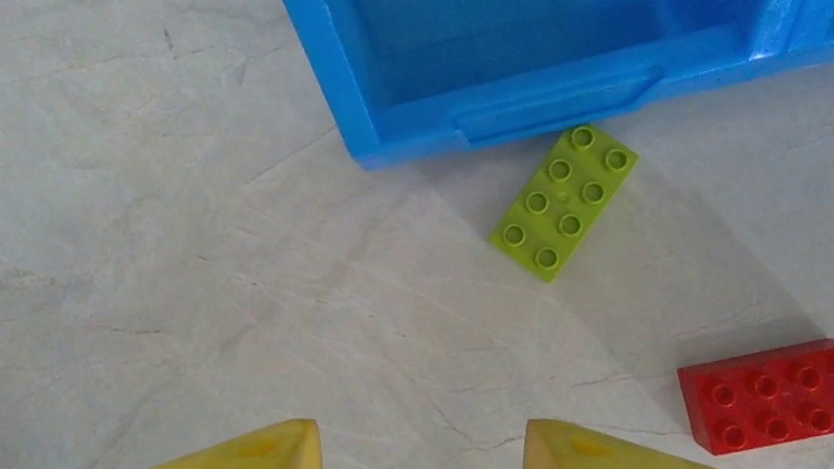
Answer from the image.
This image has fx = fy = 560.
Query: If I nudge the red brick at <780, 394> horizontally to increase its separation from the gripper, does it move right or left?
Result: right
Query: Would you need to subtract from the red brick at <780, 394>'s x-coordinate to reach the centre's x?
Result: yes
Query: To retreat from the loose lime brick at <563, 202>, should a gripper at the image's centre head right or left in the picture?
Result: left
